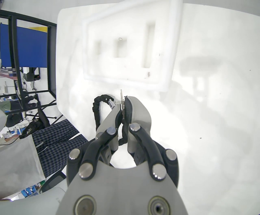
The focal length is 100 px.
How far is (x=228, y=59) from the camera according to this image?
0.568 feet

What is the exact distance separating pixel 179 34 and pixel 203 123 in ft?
0.705

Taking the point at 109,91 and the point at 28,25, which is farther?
the point at 28,25

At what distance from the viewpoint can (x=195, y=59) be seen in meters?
0.205

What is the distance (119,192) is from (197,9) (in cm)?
32.0

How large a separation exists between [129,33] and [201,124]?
11.70 inches

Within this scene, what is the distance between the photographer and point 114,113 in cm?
11.0

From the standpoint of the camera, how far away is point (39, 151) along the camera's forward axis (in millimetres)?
649

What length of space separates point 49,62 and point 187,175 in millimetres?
1479

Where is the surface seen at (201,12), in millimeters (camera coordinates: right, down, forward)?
(157, -192, 179)

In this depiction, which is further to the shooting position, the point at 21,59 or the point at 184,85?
the point at 21,59

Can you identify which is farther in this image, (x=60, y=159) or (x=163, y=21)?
(x=60, y=159)

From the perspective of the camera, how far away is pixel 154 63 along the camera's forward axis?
0.231 m

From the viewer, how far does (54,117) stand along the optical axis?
2.128 m

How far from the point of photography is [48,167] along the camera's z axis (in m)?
0.677

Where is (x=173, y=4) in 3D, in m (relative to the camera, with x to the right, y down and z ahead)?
(0.096, -0.204, 0.180)

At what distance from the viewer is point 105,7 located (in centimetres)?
30.2
